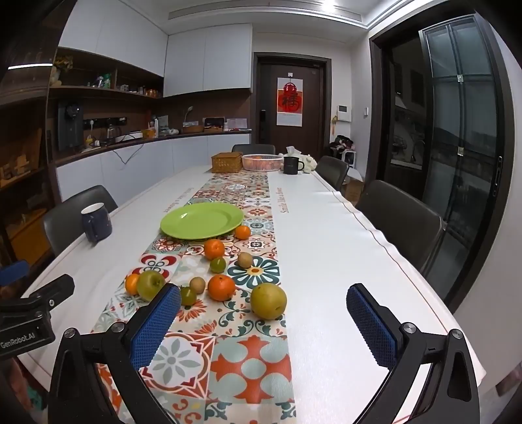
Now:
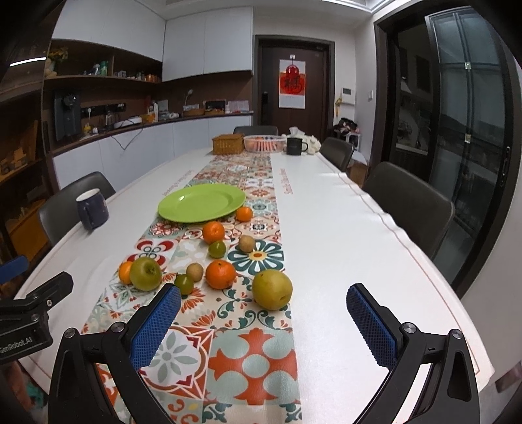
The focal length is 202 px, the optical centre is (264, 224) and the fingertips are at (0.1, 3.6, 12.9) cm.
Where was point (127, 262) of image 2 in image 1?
[132, 275]
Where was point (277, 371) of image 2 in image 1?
[273, 373]
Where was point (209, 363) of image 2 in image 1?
[211, 367]
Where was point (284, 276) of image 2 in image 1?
[280, 289]
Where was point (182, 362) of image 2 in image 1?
[186, 366]
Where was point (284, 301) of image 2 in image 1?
[279, 311]
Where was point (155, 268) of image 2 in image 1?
[161, 281]
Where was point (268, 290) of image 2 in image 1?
[264, 301]
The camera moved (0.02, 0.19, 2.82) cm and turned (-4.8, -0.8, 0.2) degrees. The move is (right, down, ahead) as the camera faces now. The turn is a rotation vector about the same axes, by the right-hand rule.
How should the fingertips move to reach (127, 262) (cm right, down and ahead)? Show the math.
In image 1: (132, 275)
Lens distortion: too large to triangulate
Estimated depth ≈ 25.4 cm
Right of the camera ≈ -21.0 cm
Down from the camera ≈ 5.8 cm
Offset = (right, down, depth) - fingertips = (-21.0, 5.8, 25.4) - (0.1, 3.6, 12.9) = (-21.1, 2.2, 12.5) cm
Between the fingers? no
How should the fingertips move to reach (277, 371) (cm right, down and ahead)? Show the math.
In image 1: (273, 373)
Lens distortion: too large to triangulate
Estimated depth ≈ 16.5 cm
Right of the camera ≈ 1.4 cm
Down from the camera ≈ 14.9 cm
Offset = (right, down, depth) - fingertips = (1.4, 14.9, 16.5) - (0.1, 3.6, 12.9) = (1.3, 11.3, 3.6) cm
Between the fingers? no
